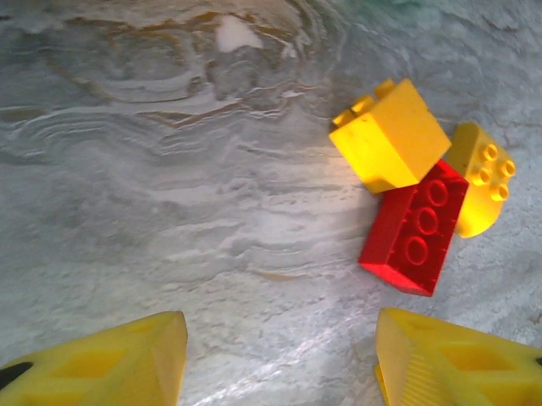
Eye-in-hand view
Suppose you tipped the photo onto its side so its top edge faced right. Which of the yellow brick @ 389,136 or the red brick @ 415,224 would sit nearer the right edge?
the yellow brick
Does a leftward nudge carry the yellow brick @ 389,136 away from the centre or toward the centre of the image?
toward the centre
